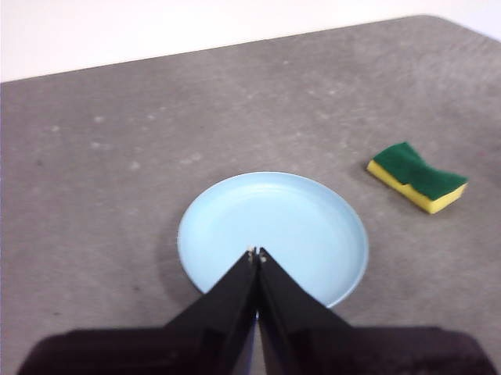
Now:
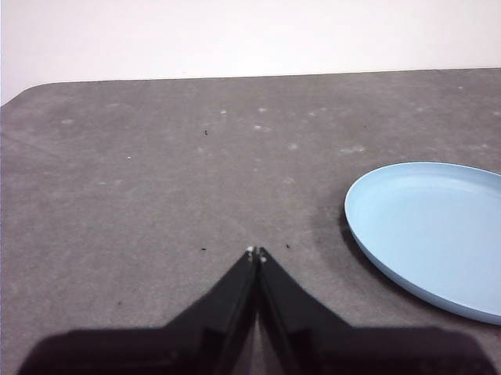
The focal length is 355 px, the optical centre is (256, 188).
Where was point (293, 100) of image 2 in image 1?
[131, 100]
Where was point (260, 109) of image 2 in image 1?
[96, 119]
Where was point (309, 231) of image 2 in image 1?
[154, 266]
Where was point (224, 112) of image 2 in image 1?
[56, 128]
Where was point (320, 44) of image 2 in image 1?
[149, 27]
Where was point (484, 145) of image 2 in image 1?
[299, 133]
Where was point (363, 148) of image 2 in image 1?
[200, 156]
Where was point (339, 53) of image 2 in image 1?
[171, 34]
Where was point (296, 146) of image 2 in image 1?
[137, 165]
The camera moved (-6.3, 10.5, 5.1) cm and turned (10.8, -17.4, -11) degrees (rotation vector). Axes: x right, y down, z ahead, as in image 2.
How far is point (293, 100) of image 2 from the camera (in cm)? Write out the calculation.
Match in image 1: (131, 100)
Lens distortion: small
With the camera's turn undone = (131, 100) rotated by (-10.8, 17.4, 11) degrees = (256, 161)
Disparity in y = 161 - 100 = 61 px
Pixels from centre = 161 - 188 = -27 px
Depth = (focal length * move down - pixels from centre * move ahead) / disparity = (355 * 10.5 - (-27) * 5.1) / 61 = (3727.5 - (-137.7)) / 61 = 3865.2 / 61 = 63.4 cm
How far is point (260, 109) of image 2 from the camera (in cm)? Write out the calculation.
Match in image 1: (96, 119)
Lens distortion: small
With the camera's turn undone = (96, 119) rotated by (-10.8, 17.4, 11) degrees = (223, 173)
Disparity in y = 173 - 109 = 64 px
Pixels from centre = 173 - 188 = -15 px
Depth = (focal length * move down - pixels from centre * move ahead) / disparity = (355 * 10.5 - (-15) * 5.1) / 64 = (3727.5 - (-76.5)) / 64 = 3804 / 64 = 59.4 cm
